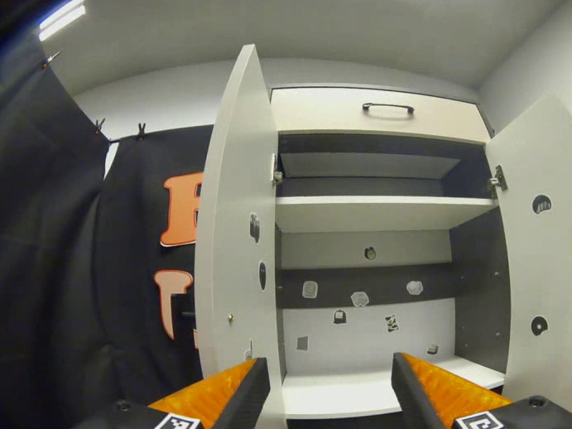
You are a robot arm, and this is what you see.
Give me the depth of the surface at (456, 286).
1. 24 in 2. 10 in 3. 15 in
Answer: 1.
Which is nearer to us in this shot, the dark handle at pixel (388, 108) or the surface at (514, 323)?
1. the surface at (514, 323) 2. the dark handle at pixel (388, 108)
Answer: 1.
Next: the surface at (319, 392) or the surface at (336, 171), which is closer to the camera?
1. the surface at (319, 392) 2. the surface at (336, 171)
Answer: 1.
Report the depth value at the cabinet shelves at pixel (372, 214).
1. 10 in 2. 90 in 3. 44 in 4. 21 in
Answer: 4.
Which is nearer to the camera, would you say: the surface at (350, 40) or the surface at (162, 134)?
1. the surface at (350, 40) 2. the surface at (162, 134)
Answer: 2.
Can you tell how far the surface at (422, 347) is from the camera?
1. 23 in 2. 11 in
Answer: 1.
